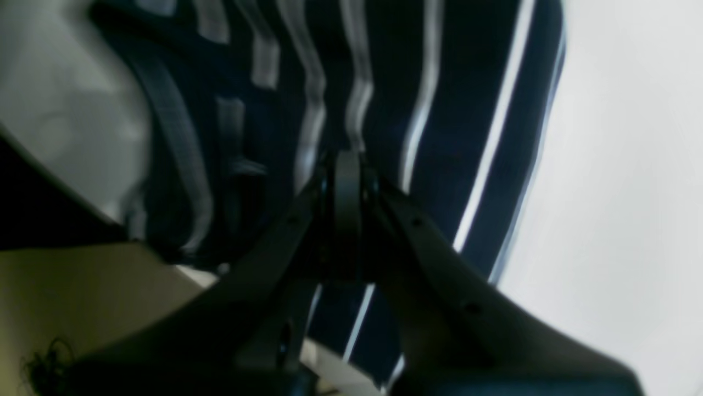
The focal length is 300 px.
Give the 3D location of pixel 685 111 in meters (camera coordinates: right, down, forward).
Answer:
(0.156, -0.040, 0.138)

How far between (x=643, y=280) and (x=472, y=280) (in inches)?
6.16

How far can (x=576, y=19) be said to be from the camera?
0.475 feet

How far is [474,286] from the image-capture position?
62mm

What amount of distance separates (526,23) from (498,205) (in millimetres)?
90

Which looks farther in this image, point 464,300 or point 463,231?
point 463,231

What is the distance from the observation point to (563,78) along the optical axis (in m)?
0.150

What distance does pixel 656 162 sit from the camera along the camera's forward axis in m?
0.145

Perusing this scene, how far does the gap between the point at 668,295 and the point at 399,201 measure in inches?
6.59

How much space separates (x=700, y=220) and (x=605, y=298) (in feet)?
0.188

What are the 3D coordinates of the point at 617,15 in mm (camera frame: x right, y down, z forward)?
(124, -85, 138)

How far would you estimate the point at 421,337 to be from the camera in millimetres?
70

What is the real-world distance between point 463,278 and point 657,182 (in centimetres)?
15.2

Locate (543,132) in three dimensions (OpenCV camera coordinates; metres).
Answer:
(0.098, -0.034, 0.154)

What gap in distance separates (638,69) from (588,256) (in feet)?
0.310

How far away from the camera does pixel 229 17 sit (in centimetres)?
18.9

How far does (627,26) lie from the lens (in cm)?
13.8

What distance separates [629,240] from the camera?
15.2 cm

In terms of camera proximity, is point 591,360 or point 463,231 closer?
point 591,360

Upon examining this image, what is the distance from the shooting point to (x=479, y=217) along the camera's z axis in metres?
0.161
